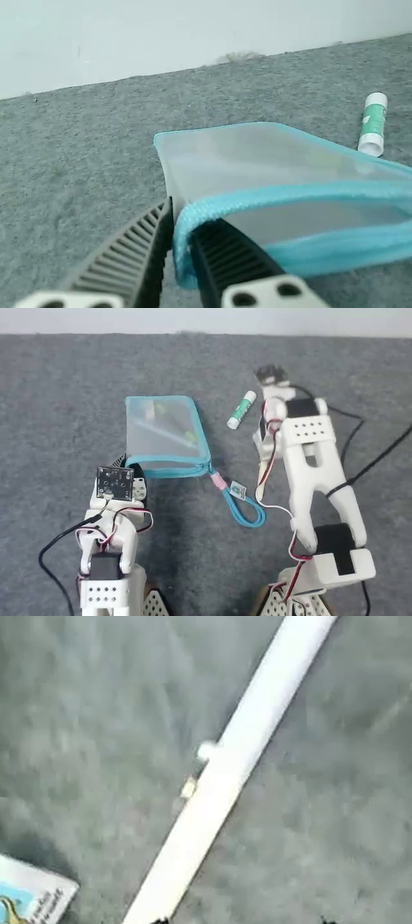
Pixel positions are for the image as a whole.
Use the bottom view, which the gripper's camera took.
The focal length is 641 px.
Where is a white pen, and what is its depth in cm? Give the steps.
Location: (244, 743)
Opposite edges: (224, 728), (264, 750)
Span in the image = √((264 − 224)² + (750 − 728)²) = 46 px
Physical span ≈ 1.3 cm
Depth = focal length × physical span / span in the image = 641 × 1.3 / 46 = 18.1 cm
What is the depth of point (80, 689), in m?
0.18
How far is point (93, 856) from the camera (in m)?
0.19
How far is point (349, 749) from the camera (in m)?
0.19
